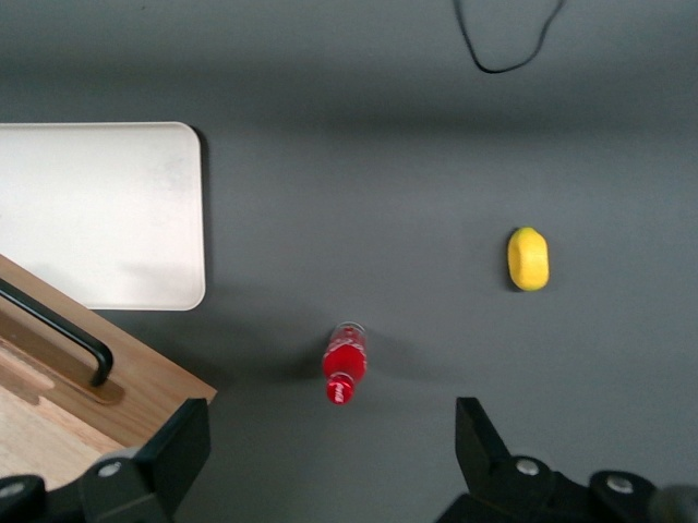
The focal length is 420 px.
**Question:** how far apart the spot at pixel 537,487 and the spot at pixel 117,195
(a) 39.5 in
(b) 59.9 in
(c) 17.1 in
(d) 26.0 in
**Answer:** d

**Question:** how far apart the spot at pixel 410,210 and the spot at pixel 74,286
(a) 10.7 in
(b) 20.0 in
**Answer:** b

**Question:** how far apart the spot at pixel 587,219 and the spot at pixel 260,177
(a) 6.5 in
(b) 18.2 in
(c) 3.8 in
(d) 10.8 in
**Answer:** b

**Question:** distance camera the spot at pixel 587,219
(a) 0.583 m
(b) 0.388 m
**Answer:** a

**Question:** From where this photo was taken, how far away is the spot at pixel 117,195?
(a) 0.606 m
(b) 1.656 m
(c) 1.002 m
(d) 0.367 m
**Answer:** a

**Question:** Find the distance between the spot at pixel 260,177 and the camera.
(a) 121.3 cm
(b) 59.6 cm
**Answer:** b

